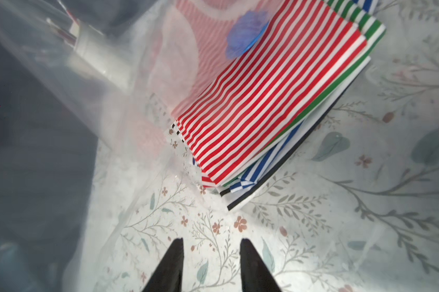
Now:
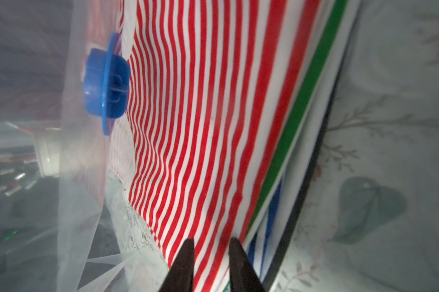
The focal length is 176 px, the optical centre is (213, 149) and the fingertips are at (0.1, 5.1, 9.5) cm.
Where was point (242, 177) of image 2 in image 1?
[291, 108]
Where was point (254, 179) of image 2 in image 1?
[296, 111]
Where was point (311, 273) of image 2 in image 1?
[291, 176]
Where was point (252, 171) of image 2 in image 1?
[298, 106]
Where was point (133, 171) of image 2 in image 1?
[186, 94]
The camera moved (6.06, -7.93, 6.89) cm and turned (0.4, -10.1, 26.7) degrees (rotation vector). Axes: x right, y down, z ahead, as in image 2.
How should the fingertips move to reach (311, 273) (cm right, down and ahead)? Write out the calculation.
Same point in image 1: (291, 176)
Lens distortion: small
With the camera's turn undone = (291, 176) rotated by (-0.4, 10.1, -26.7) degrees = (335, 131)
Disparity in y = 131 − 273 = -142 px
Pixels from centre = 131 − 149 = -18 px
Depth = (focal length × move down − pixels from centre × move ahead) ÷ disparity = (176 × (-7.93) − (-18) × 6.89) ÷ (-142) = (-1395.68 − (-124.02)) ÷ (-142) = -1271.66 ÷ (-142) = 9.0 cm
Right of the camera ≈ 5.0 cm
Down from the camera ≈ 5.9 cm
Offset = (right, down, depth) − fingertips = (5.0, 5.9, 9.0) − (0.1, 5.1, 9.5) = (4.9, 0.8, -0.5) cm
Would closing now pinch that exact spot? maybe
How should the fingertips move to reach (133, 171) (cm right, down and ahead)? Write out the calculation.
Same point in image 1: (186, 94)
Lens distortion: small, but non-square pixels can throw off triangulation
Estimated depth ≈ 19.0 cm
Right of the camera ≈ -8.6 cm
Down from the camera ≈ 2.2 cm
Offset = (right, down, depth) − fingertips = (-8.6, 2.2, 19.0) − (0.1, 5.1, 9.5) = (-8.7, -2.9, 9.5) cm
Would closing now pinch that exact spot? no
